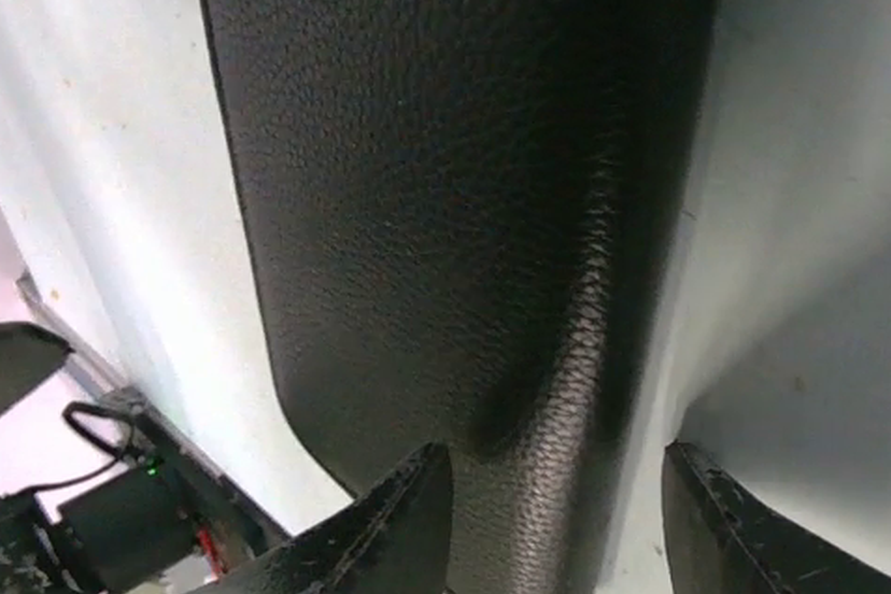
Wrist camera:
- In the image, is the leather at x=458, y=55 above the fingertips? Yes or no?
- Yes
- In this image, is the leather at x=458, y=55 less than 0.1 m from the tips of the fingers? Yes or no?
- Yes
